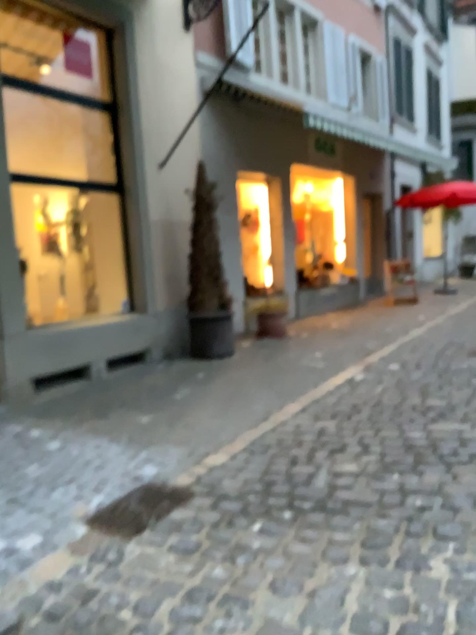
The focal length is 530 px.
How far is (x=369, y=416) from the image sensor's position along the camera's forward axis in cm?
386

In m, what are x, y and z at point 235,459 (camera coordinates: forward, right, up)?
(3.37, -0.01, -0.94)

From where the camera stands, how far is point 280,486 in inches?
115

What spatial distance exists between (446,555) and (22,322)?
12.4ft

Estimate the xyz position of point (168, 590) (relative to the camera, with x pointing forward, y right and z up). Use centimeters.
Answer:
(211, -27, -111)

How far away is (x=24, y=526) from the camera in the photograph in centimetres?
269

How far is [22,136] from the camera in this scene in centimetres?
475

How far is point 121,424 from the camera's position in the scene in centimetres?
403

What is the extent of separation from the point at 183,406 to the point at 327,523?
2.09 metres

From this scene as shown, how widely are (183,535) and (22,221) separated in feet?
11.1

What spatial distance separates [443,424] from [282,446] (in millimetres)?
1074

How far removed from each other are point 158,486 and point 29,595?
989 millimetres

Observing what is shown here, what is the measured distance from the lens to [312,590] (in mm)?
2008

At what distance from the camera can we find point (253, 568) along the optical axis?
2201 millimetres

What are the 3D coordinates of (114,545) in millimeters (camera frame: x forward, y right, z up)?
(2453, -568, -1087)

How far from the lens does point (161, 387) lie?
5.00m

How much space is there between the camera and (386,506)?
8.42ft

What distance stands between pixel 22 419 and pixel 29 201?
6.57 ft
